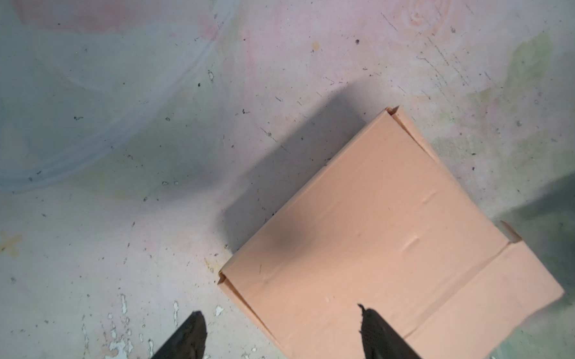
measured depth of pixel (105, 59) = 6.7 inches
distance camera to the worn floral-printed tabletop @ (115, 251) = 7.0 inches
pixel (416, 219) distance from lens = 5.1 inches
